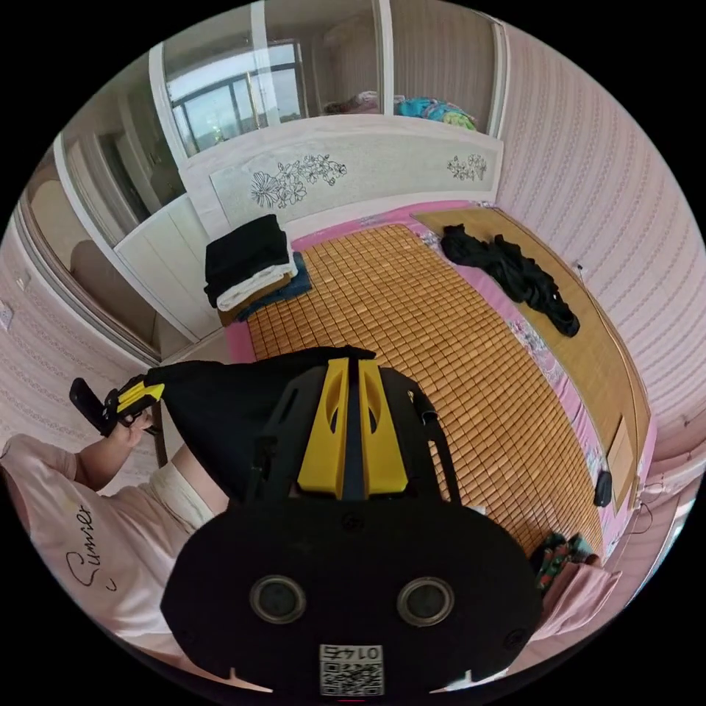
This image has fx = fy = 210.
Determine whether the point at column 457, row 392 is positioned farther from the camera than the point at column 413, row 251.
(A) Yes
(B) No
Answer: (B)
Determine whether the point at column 529, row 334 is positioned farther from the camera than the point at column 428, row 206.
(A) No
(B) Yes
Answer: (A)
camera to the point at column 362, row 326 distance pls
(A) 61.0 cm
(B) 30.7 cm
Answer: (A)
The point at column 519, row 359 is how far from the camera?
(A) 26.3 cm
(B) 54.5 cm
(C) 37.9 cm
Answer: (B)
What's the as-the-crow-flies distance from the point at column 519, row 359 to the point at column 362, row 326?
(A) 25.1 cm
(B) 36.5 cm
(C) 17.3 cm
(D) 53.0 cm
Answer: (D)
